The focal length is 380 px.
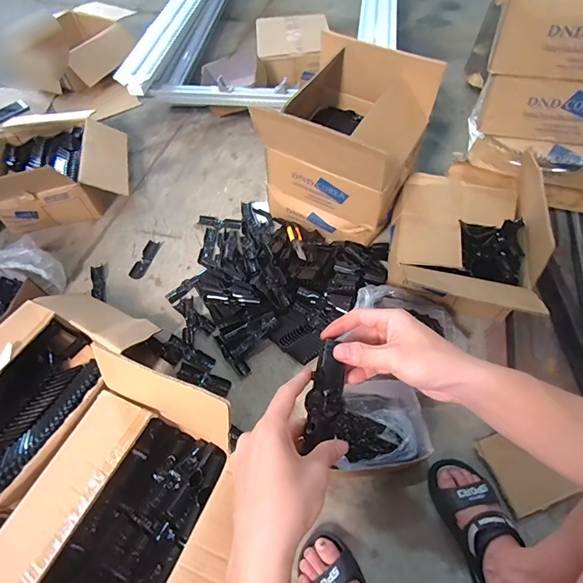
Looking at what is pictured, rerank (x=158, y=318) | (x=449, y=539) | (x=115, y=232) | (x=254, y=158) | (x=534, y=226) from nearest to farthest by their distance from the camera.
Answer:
(x=449, y=539) < (x=534, y=226) < (x=158, y=318) < (x=115, y=232) < (x=254, y=158)

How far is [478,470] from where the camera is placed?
0.743 meters

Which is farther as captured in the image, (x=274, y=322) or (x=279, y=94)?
(x=279, y=94)

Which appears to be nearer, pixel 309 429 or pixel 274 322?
pixel 309 429

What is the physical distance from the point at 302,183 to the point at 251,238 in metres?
0.240

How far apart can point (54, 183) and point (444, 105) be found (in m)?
1.281

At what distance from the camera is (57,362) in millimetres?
842

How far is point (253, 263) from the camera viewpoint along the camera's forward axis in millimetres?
979

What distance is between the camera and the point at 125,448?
0.629 m

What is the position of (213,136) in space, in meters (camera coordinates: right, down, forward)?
(-0.274, -0.542, 1.344)

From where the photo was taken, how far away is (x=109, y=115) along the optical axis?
1.522 m

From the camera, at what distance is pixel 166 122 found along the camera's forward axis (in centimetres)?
138.9

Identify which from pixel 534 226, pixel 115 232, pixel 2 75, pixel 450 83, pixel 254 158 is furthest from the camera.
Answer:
pixel 2 75

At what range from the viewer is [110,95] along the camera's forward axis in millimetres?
1510

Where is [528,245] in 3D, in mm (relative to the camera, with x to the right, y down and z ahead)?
(517, -101, 837)

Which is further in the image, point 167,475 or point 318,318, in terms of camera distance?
point 318,318

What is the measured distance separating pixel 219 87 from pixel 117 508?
1172 mm

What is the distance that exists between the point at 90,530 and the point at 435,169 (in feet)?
4.205

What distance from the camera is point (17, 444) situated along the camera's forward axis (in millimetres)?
757

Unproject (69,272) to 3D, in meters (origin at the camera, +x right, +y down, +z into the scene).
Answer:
(-0.608, -0.051, 1.050)

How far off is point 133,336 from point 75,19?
5.381 ft

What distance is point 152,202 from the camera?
1199 millimetres

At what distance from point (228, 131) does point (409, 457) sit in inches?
45.46
